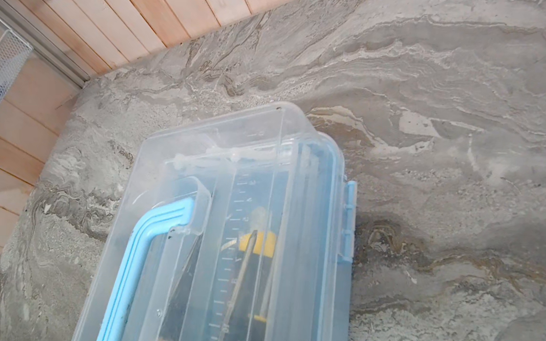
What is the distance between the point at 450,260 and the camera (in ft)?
0.77

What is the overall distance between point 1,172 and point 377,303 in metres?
0.75

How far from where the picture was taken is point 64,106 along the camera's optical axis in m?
0.71

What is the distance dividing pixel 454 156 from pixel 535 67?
8.6cm

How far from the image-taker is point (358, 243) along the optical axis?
0.27 m

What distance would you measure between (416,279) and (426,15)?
0.810ft

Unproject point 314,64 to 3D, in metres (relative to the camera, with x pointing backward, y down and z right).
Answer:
(-0.389, -0.113, 0.044)

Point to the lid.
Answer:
[240,170]

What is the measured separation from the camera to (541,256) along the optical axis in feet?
0.71

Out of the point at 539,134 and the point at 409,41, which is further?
the point at 409,41

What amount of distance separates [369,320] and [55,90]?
2.661 feet

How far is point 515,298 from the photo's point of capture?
0.21 m

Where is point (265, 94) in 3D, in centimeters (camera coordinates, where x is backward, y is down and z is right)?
(-40.5, -8.7, -1.4)

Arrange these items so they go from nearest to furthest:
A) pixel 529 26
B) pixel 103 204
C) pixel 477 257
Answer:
pixel 477 257, pixel 529 26, pixel 103 204

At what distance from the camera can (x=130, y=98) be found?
0.57 meters

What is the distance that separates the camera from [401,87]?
1.056 ft

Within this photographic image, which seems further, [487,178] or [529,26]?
[529,26]

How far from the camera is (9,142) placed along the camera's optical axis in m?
0.62
